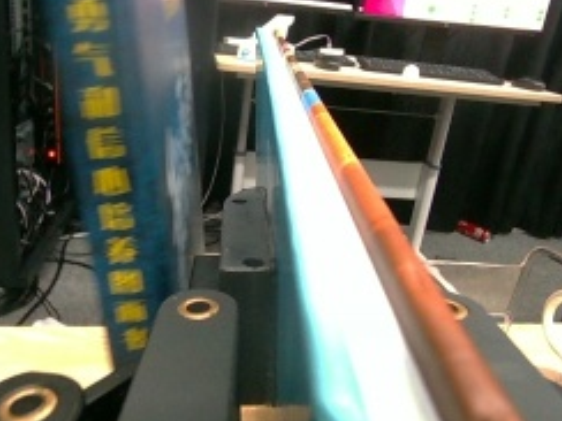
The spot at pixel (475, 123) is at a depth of 7.2 feet.
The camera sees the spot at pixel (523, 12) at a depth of 5.5 feet.
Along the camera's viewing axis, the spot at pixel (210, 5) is 4.5 feet out.
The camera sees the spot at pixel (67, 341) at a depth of 1.3 feet.
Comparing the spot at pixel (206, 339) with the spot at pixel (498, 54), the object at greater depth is the spot at pixel (498, 54).
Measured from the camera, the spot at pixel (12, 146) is 4.2 feet away.
